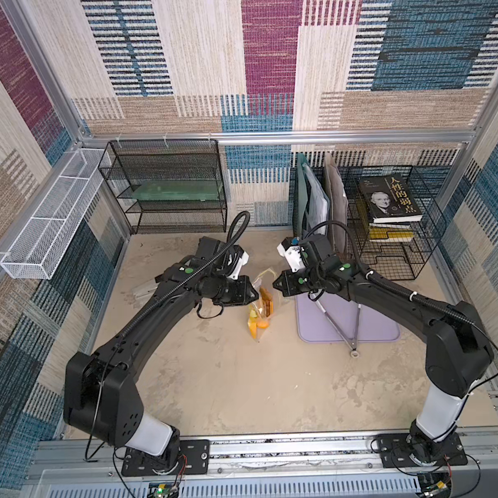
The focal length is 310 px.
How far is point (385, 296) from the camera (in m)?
0.570
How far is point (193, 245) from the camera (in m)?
1.188
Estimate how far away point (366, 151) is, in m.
1.032
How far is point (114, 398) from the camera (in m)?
0.419
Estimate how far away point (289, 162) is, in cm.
106.0
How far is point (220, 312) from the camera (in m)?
0.722
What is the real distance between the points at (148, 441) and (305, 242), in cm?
49.6
